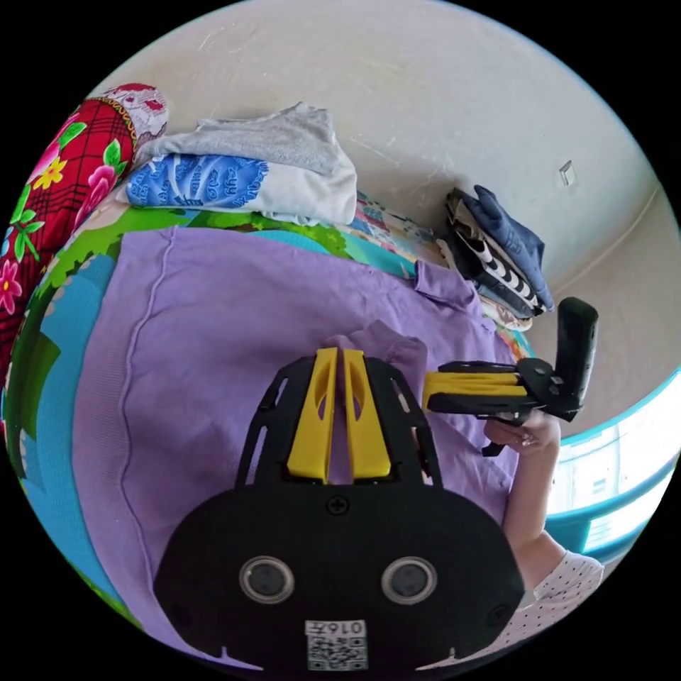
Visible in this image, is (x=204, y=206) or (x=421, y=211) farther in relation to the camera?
(x=421, y=211)

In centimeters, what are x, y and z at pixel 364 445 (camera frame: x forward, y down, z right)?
(6.8, 3.6, 0.7)

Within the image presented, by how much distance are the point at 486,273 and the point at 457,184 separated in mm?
441

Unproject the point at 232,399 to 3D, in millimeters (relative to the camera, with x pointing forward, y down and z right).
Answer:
(169, 49, -107)

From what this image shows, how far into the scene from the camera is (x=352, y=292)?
31.3cm

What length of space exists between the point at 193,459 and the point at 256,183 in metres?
0.386

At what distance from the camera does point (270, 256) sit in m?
0.264

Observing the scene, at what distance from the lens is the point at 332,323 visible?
267 mm

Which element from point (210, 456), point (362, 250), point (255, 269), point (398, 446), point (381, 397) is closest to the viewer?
point (398, 446)

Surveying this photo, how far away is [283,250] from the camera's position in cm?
28.1

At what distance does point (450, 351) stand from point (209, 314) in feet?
1.291

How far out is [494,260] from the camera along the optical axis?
45.7cm

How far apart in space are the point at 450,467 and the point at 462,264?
62.5cm

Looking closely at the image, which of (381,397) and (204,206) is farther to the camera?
(204,206)

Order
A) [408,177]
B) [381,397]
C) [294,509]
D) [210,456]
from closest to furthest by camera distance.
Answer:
[294,509], [381,397], [210,456], [408,177]

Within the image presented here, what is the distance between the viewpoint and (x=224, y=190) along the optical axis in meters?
0.234

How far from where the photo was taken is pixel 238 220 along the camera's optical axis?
295mm

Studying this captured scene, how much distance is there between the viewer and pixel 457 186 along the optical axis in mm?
574

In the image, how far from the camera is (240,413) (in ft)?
0.549

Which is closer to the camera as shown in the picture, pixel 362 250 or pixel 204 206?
pixel 204 206

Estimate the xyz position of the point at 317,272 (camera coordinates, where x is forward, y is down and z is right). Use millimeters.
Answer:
(298, -116, -43)

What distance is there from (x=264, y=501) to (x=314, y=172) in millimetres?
445

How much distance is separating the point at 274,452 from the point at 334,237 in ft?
1.404
